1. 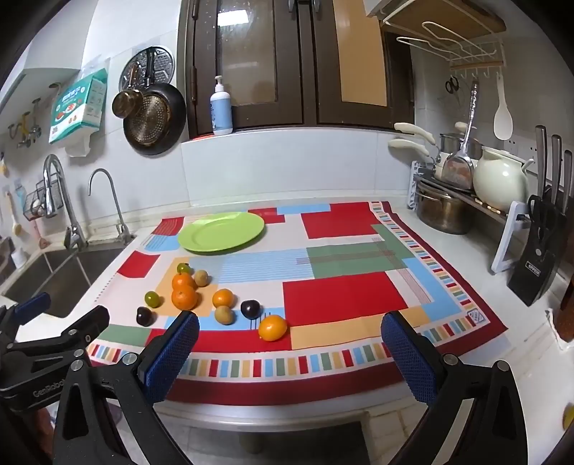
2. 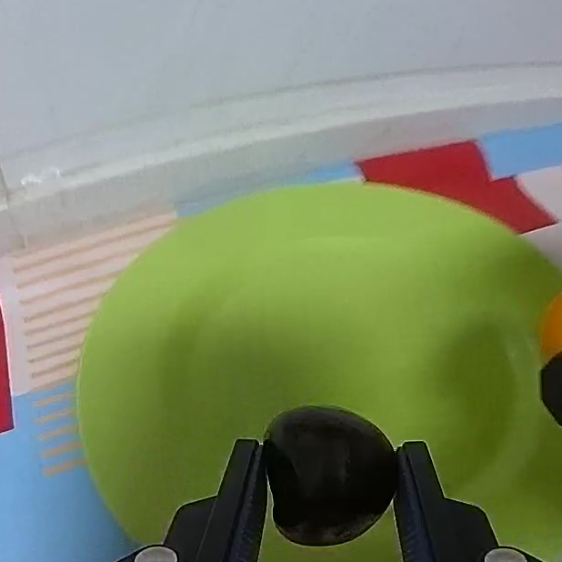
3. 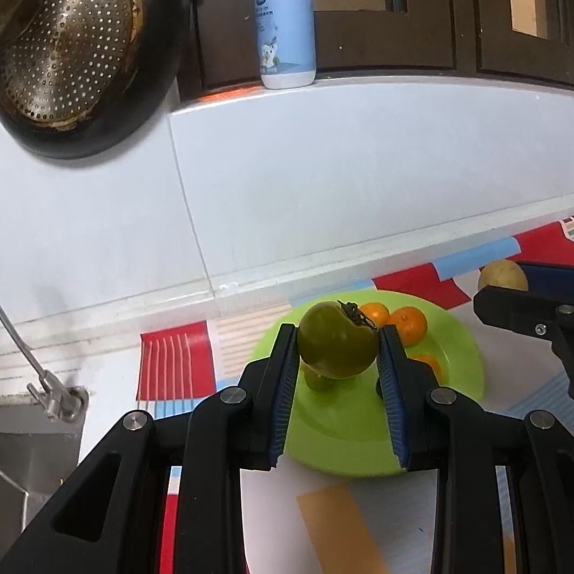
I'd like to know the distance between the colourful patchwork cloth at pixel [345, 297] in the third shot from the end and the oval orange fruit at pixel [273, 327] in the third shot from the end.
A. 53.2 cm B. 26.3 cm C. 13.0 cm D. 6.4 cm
C

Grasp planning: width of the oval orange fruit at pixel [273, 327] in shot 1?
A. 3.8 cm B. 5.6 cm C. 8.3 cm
A

